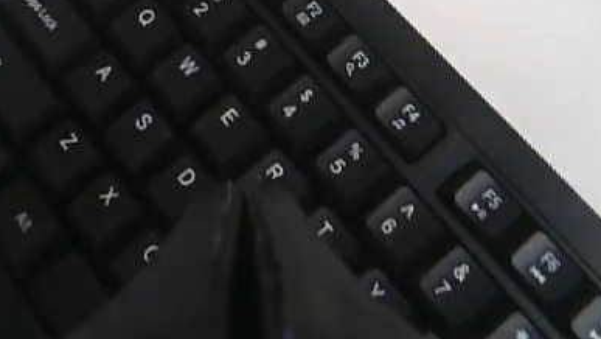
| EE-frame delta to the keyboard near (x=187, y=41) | left by 0.013 metres, up by 0.004 metres, forward by 0.101 metres |
